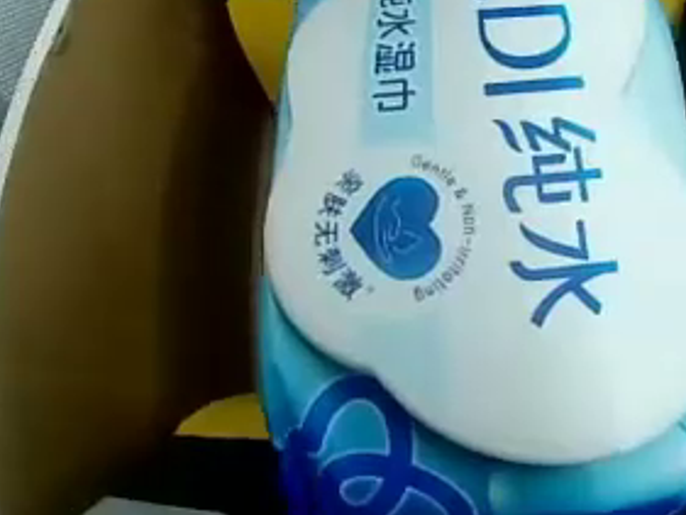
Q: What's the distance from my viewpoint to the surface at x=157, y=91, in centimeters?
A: Depth: 10.8 centimeters.
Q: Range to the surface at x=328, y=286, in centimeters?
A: It's 7.9 centimeters away.
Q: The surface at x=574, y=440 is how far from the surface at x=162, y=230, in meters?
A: It's about 0.091 meters.
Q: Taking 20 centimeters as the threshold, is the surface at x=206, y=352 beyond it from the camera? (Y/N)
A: N
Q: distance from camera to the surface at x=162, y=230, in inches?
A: 4.4 inches, roughly.
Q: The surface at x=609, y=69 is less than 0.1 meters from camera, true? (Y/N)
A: Y
